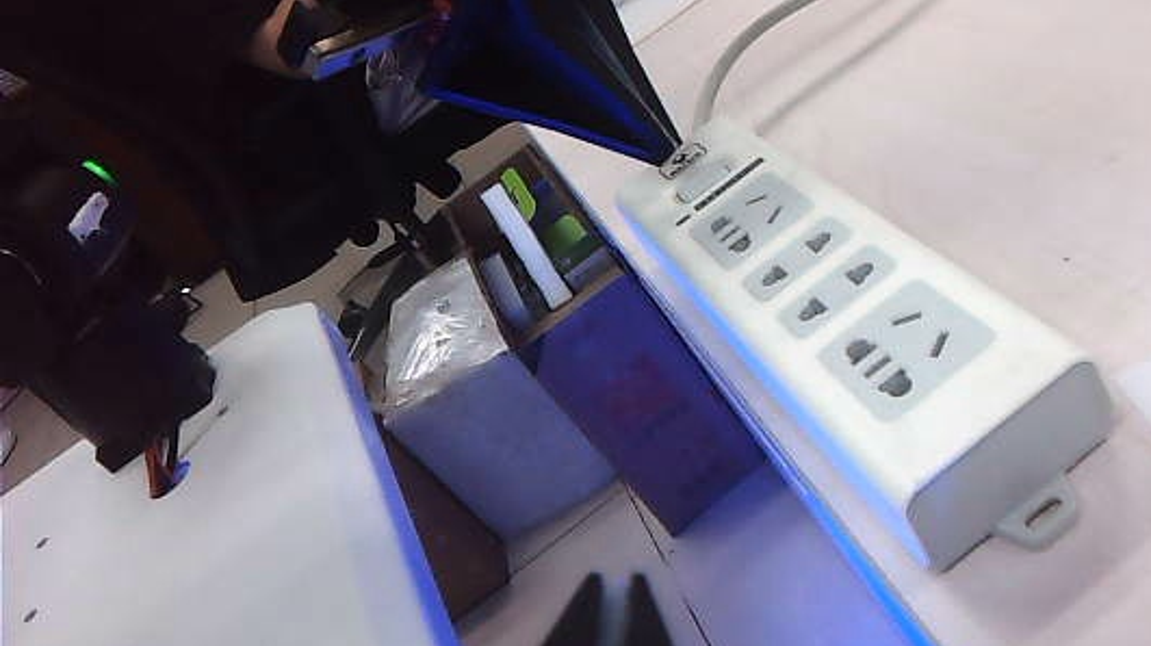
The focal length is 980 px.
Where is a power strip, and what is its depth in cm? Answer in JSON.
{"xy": [956, 406], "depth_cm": 21.8}
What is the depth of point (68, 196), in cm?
42.4
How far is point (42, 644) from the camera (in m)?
0.392
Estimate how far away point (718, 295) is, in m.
0.289
